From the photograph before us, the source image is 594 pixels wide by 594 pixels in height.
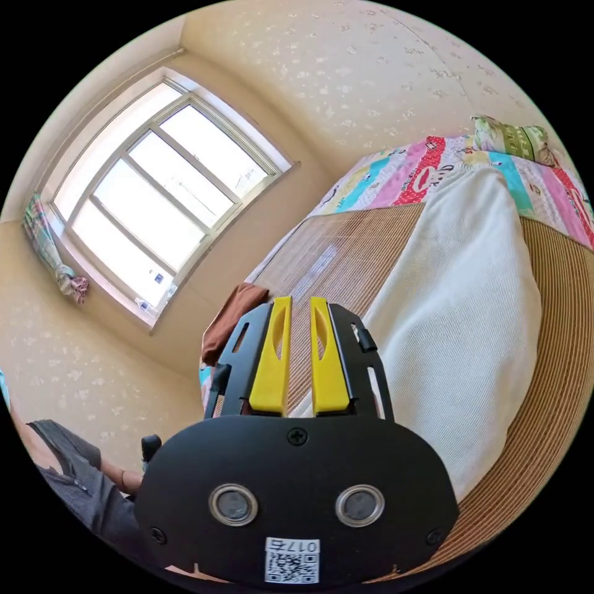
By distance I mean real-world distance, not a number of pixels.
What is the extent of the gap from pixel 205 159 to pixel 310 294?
5.215 ft

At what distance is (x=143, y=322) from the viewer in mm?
1062

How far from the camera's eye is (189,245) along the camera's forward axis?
125.9 centimetres

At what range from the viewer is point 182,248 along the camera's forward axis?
1233 mm

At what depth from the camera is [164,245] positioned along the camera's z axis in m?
1.157

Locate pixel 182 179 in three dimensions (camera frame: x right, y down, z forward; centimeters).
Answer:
(-97.2, -103.7, 104.5)

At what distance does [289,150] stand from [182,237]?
46.10 inches

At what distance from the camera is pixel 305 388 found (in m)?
0.347

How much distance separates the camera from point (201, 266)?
1.172 metres

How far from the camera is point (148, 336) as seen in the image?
111.1 cm

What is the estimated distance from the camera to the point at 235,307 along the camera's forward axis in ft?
2.467

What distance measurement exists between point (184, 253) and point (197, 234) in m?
0.191

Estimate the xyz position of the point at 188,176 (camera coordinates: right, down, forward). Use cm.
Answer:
(-92.5, -106.9, 106.1)

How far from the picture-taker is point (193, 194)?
1.137 m

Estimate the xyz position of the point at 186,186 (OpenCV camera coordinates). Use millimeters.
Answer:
(-934, -978, 1085)
